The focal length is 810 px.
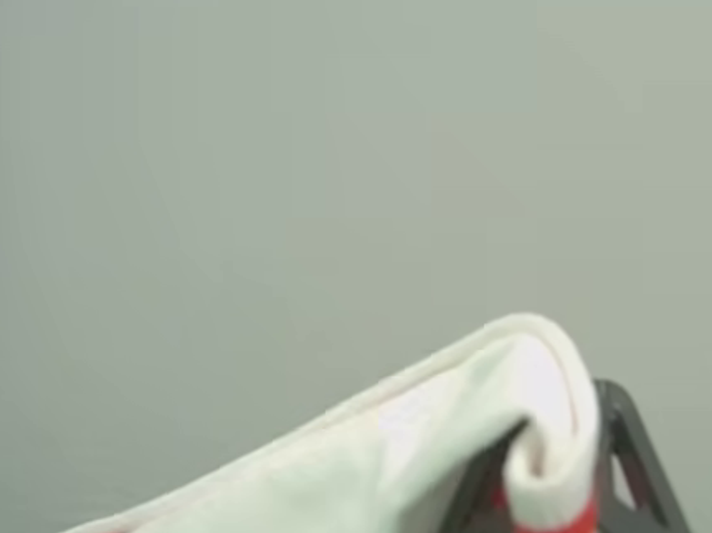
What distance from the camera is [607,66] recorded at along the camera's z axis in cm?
53.7

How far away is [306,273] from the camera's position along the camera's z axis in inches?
26.01

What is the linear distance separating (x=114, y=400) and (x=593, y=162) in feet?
1.54

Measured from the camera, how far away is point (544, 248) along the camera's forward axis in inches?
23.06

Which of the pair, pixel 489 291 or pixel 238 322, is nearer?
pixel 489 291

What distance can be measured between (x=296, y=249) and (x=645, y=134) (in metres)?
0.28

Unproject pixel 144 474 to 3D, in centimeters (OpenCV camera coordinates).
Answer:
(-18.9, 19.1, 77.7)

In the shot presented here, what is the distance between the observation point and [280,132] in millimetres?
635

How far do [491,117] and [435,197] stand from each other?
71mm

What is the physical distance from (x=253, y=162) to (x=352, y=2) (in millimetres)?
140

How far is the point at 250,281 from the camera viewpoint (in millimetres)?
680

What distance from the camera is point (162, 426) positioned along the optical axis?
0.76 metres

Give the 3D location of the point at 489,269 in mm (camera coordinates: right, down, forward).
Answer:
(100, 2, 605)

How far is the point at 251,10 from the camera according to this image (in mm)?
616

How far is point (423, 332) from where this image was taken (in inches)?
25.09

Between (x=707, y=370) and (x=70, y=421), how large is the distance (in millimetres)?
564

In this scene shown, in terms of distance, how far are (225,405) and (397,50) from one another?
33.3cm

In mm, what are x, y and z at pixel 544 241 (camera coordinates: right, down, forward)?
(137, -19, 584)

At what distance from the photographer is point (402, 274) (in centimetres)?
63.1

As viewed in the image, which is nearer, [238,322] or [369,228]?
[369,228]
